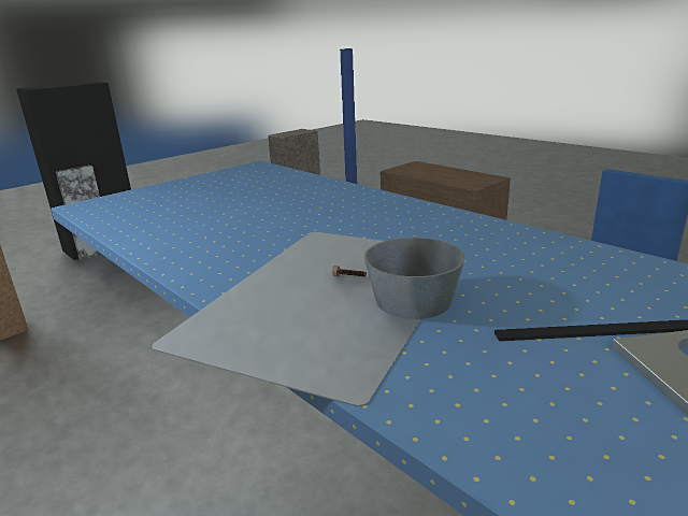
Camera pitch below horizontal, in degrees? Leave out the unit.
24
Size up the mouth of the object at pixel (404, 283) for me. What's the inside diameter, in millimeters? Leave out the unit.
118
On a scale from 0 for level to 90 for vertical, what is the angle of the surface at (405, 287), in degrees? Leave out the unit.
78
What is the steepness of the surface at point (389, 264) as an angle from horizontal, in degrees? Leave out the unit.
77
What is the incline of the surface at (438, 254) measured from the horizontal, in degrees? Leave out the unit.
78
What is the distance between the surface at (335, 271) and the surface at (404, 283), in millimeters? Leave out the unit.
160
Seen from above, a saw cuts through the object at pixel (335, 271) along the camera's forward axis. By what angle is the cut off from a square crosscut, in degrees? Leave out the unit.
19
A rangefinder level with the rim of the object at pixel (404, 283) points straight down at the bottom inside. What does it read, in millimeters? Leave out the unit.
55
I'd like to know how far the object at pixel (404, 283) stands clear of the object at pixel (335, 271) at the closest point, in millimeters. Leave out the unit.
36
